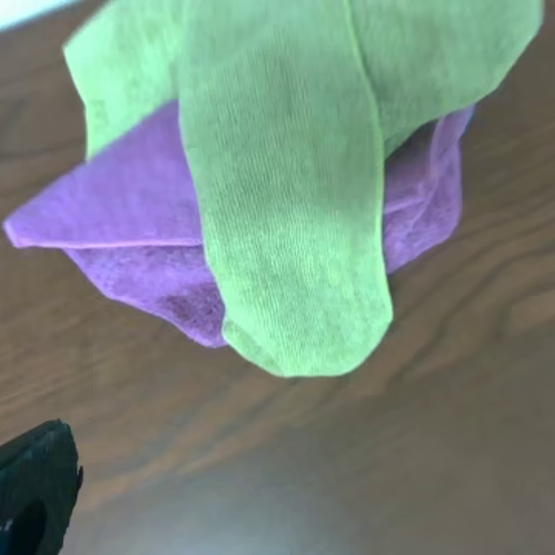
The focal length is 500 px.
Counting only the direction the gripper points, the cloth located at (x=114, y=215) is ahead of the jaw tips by 22 cm.
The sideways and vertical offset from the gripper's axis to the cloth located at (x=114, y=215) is 12 cm to the left and 2 cm down.
